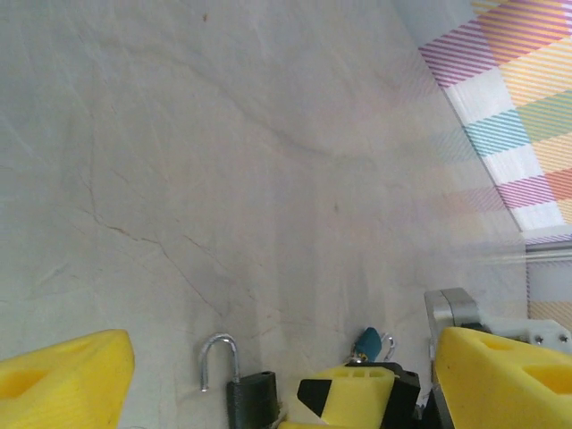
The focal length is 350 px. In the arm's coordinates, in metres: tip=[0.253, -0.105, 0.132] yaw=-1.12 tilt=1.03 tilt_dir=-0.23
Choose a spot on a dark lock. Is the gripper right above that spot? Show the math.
Dark lock: at (253, 408)
Going straight down, the gripper lands at: (111, 332)
Offset right in the picture ≈ 0.080 m
Offset up in the picture ≈ -0.044 m
Picture right, in the arm's axes = (cos(yaw), sin(yaw)) = (cos(-1.12), sin(-1.12)) = (0.436, -0.900)
Picture up, in the arm's axes = (-sin(yaw), cos(yaw)) = (0.900, 0.436)
Move = offset right · picture right + offset up · picture up = 0.080 · (0.436, -0.900) + (-0.044) · (0.900, 0.436) = (-0.005, -0.091) m
Target = tip + move = (0.253, -0.105) + (-0.005, -0.091) = (0.248, -0.196) m
Distance to move = √((-0.005)² + (-0.091)²) = 0.091 m
Lined up (within 0.02 m)? 0.091 ≥ 0.02, so no
